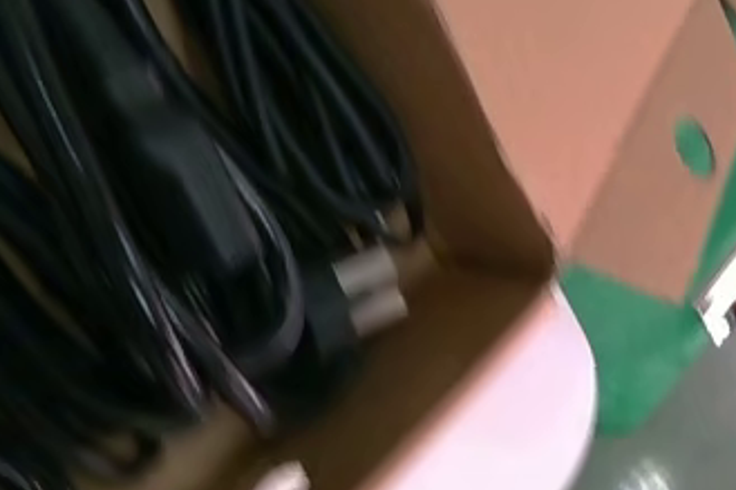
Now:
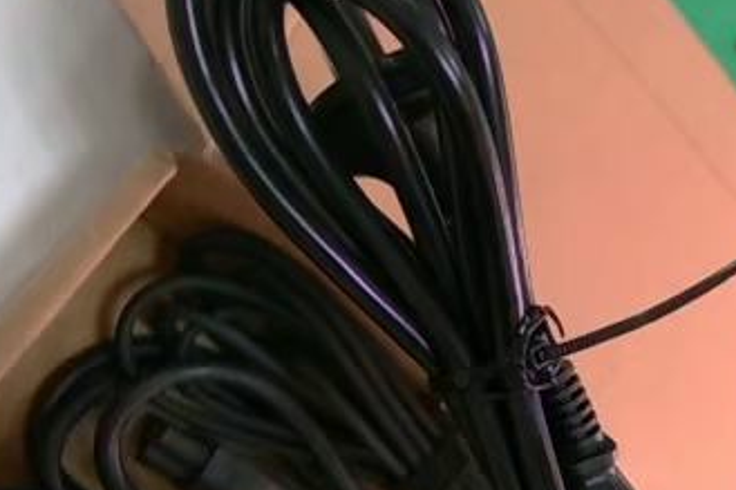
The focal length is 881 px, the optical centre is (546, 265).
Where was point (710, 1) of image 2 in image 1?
out of view
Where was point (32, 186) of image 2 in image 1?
out of view
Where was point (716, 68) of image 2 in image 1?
out of view
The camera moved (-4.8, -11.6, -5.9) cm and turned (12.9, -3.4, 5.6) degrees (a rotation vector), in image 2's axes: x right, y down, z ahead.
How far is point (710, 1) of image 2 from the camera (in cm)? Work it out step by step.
In image 1: out of view, so can't triangulate
Depth ≈ 42.2 cm
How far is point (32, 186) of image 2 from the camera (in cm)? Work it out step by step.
In image 1: out of view, so can't triangulate
Depth ≈ 22.5 cm
